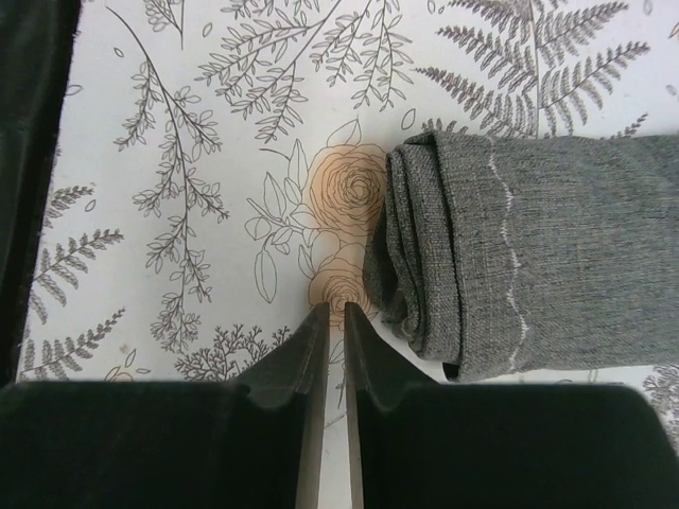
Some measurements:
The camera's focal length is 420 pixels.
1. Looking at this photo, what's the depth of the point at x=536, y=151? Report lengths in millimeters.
143 millimetres
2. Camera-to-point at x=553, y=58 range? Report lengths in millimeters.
172 millimetres
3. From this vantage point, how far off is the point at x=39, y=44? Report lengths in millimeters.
151 millimetres
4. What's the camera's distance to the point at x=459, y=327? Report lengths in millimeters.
137 millimetres
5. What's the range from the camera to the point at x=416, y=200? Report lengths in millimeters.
133 millimetres
